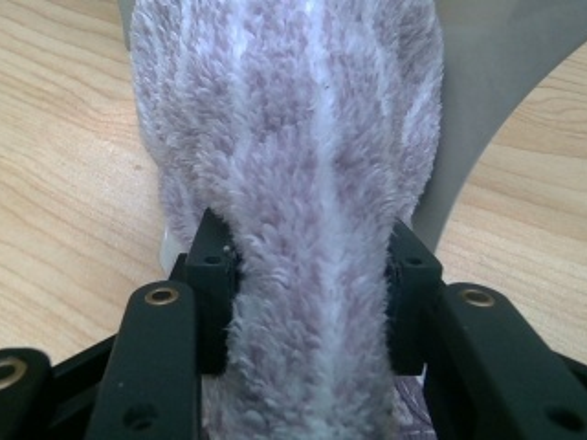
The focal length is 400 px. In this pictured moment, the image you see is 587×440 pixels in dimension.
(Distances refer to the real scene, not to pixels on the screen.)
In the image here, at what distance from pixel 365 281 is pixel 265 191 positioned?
0.084 feet

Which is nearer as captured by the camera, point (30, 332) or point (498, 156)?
point (30, 332)

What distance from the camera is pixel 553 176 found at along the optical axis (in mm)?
165

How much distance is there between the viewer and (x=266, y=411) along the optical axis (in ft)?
0.23

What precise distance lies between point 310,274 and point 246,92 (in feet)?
0.13

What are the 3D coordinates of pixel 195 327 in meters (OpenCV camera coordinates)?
(-0.015, 0.017, 0.061)

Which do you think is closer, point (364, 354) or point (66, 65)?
point (364, 354)

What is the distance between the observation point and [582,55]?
0.668 ft

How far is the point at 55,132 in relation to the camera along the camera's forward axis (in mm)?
142

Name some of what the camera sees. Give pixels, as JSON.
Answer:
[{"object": "cloth", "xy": [288, 110]}]

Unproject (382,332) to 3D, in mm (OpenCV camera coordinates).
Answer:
(16, 21, 75)

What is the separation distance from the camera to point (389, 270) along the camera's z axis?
79 mm

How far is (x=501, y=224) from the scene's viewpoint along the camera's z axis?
0.496ft

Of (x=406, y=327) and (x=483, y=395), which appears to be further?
(x=406, y=327)

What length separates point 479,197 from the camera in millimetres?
156

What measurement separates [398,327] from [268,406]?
0.091 feet

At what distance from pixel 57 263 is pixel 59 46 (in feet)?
0.33

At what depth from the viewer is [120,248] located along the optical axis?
0.412ft
